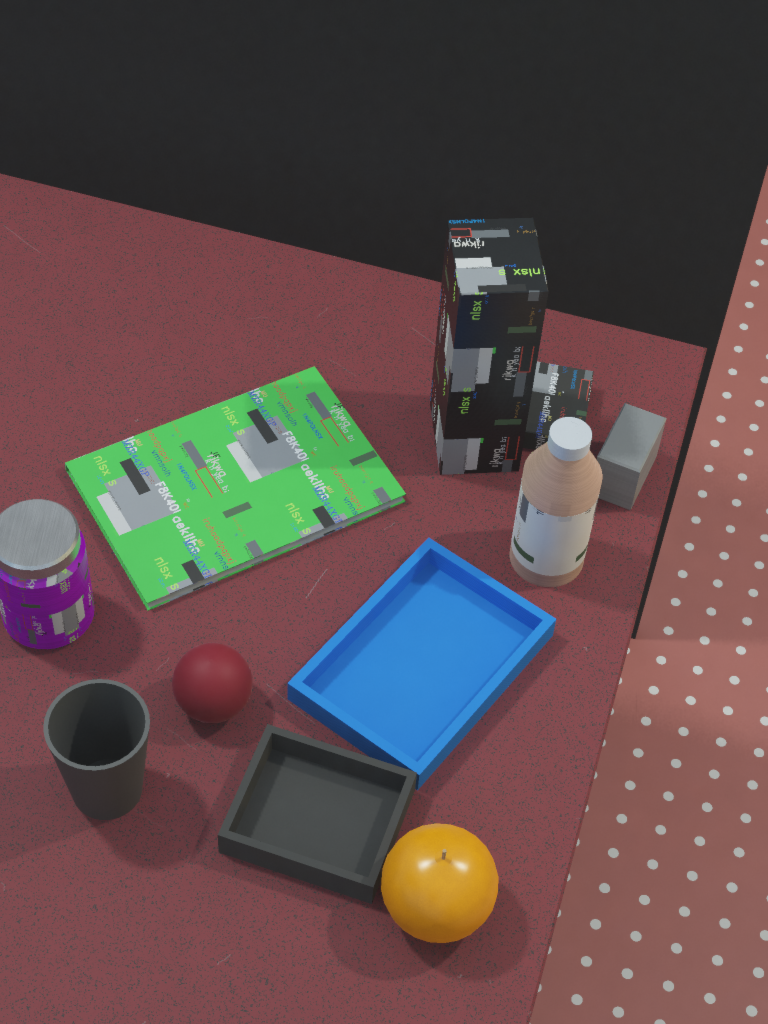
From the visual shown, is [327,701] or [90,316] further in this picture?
[90,316]

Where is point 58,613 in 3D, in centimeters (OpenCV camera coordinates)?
(-23.1, 7.2, 127.1)

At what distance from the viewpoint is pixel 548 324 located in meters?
1.531

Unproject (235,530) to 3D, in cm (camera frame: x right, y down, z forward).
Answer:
(-11.4, 1.4, 137.0)

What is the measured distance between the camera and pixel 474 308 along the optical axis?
1276 mm

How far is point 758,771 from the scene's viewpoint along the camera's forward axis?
206.0 centimetres

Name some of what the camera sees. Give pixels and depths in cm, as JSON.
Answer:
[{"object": "ball", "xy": [212, 682], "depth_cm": 123.6}, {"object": "jar", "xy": [43, 575], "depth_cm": 123.6}]

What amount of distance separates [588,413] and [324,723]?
368 mm

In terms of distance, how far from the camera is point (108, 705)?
3.964 ft

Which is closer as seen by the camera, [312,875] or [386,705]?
[312,875]

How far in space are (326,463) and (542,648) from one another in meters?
0.231

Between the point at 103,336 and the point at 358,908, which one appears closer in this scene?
the point at 358,908

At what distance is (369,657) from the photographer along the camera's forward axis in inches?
51.70

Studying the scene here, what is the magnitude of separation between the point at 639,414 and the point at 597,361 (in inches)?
4.51

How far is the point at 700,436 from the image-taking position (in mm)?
2366

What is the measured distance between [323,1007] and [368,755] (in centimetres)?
18.7

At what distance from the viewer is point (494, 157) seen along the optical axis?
5.428 feet

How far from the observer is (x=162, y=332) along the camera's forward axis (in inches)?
59.28
